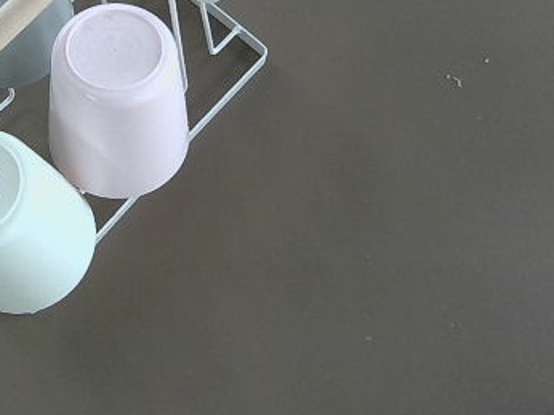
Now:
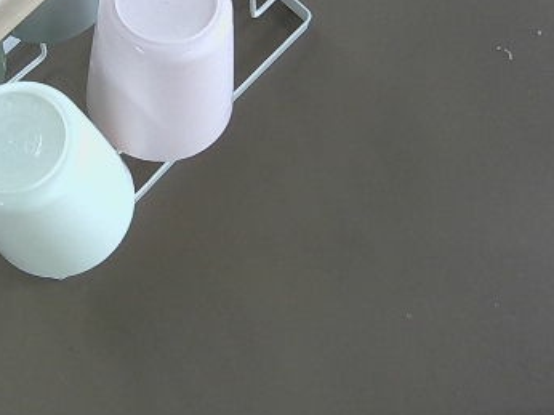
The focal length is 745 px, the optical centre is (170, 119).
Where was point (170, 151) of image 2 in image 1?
[129, 189]
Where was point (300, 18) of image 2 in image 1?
[257, 53]
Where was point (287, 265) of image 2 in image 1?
[250, 292]
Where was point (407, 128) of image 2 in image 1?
[362, 157]
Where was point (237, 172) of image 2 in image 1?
[201, 203]
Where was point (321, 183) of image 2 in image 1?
[281, 212]
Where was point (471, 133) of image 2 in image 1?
[424, 159]
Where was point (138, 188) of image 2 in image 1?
[101, 225]
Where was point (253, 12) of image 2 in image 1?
[211, 49]
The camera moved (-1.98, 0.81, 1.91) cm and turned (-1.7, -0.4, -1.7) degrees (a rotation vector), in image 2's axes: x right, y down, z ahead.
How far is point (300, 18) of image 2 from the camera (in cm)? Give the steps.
Same point in image 1: (257, 53)
Lens distortion: small
Corrected for the turn = (257, 53) rotated by (1.7, 0.4, 1.7) degrees = (265, 33)
Disparity in x = 265 - 300 = -35 px
Pixels from centre = 265 - 170 = 95 px
Depth = (focal length * move right - pixels from centre * move ahead) / disparity = (745 * (-1.98) - 95 * 1.91) / (-35) = (-1475.1 - 181.45) / (-35) = -1656.55 / (-35) = 47.3 cm
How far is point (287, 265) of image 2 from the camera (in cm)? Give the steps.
Same point in image 1: (250, 292)
Lens distortion: small
Corrected for the turn = (250, 292) rotated by (1.7, 0.4, 1.7) degrees = (250, 271)
Disparity in x = 250 - 287 = -37 px
Pixels from centre = 250 - 170 = 80 px
Depth = (focal length * move right - pixels from centre * move ahead) / disparity = (745 * (-1.98) - 80 * 1.91) / (-37) = (-1475.1 - 152.8) / (-37) = -1627.9 / (-37) = 44.0 cm
